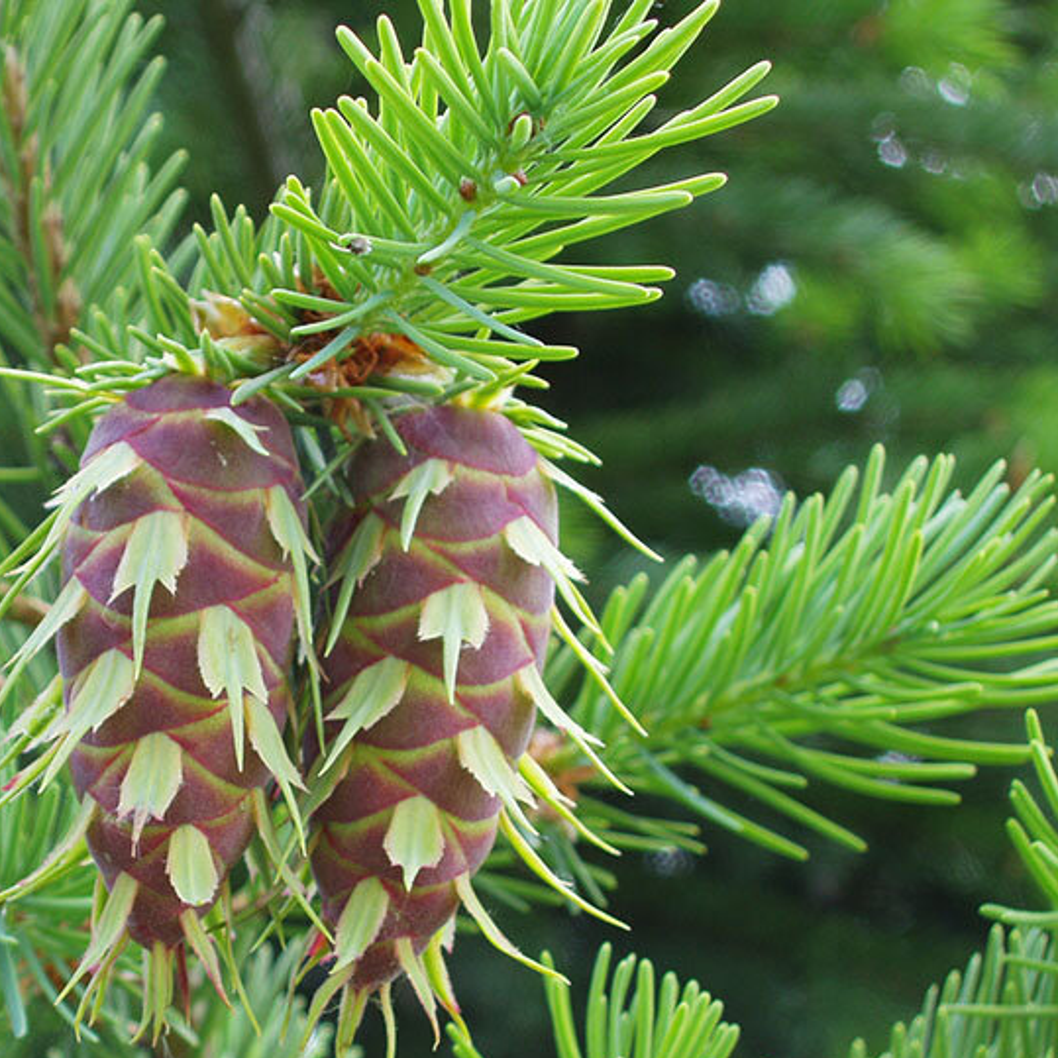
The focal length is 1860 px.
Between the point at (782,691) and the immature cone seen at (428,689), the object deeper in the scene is the point at (782,691).
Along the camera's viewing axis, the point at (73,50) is 25 cm out.
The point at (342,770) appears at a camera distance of 18 cm.
